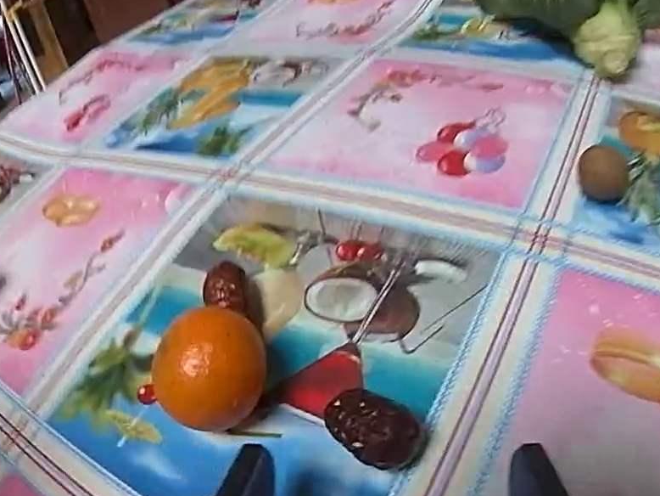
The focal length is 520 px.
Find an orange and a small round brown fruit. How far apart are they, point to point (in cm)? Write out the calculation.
Orange: at (208, 369), depth ~ 12.6 cm
Small round brown fruit: at (604, 170), depth ~ 17.6 cm
Offset in the image plane ~ 14.2 cm
Depth offset = 17.6 - 12.6 = 5.0 cm
Distance = sqrt(offset in the image plane**2 + depth offset**2) = sqrt(14.2**2 + 5.0**2) = 15.1 cm
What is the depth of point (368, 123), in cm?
24.0
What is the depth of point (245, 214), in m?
0.206
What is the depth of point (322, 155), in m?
0.227
